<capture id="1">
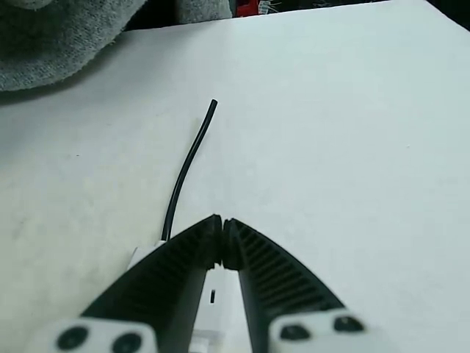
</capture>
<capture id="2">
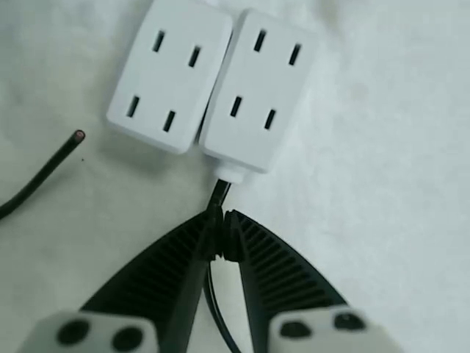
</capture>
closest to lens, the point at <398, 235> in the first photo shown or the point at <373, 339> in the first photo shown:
the point at <373, 339> in the first photo shown
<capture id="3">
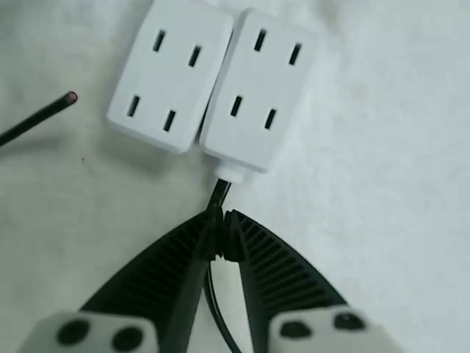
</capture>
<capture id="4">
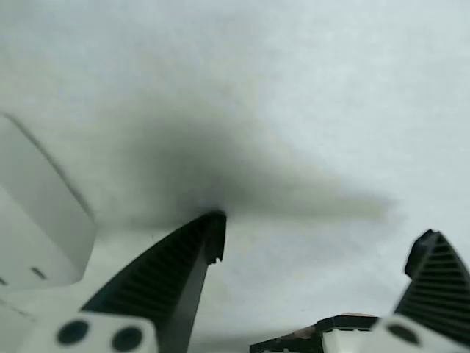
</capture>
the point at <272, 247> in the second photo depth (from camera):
4.2 inches
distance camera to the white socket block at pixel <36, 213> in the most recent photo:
3.0 inches
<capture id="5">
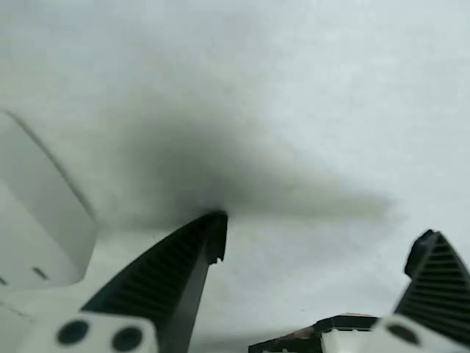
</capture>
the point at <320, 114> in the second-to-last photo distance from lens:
3.1 inches
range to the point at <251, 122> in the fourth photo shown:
3.1 inches
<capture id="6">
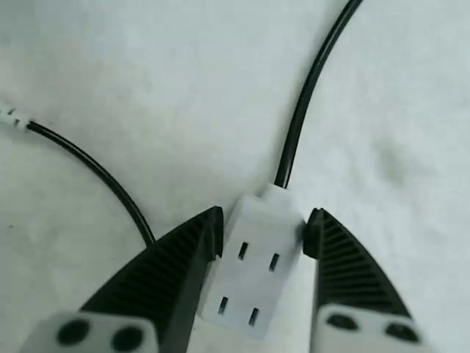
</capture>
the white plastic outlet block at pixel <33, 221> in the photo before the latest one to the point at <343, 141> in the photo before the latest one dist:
3.0 inches
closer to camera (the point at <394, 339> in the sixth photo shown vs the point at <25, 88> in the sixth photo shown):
the point at <394, 339> in the sixth photo shown
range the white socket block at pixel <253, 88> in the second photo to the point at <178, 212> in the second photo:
2.3 inches
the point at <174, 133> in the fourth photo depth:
3.1 inches
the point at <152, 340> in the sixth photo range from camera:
2.8 inches
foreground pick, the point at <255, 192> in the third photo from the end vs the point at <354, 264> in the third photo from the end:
the point at <255, 192> in the third photo from the end
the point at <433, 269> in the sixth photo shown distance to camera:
5.4 inches
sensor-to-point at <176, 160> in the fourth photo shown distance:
3.4 inches
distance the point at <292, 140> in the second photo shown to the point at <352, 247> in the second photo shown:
2.0 inches
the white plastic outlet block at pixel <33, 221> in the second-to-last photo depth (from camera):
2.9 inches
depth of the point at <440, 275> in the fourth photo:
3.5 inches
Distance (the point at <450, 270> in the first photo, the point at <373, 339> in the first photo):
6.6 inches
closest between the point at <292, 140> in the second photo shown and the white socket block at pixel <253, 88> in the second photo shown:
the white socket block at pixel <253, 88> in the second photo shown
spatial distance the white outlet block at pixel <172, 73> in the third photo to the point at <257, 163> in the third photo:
1.6 inches
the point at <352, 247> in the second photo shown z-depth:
5.5 inches
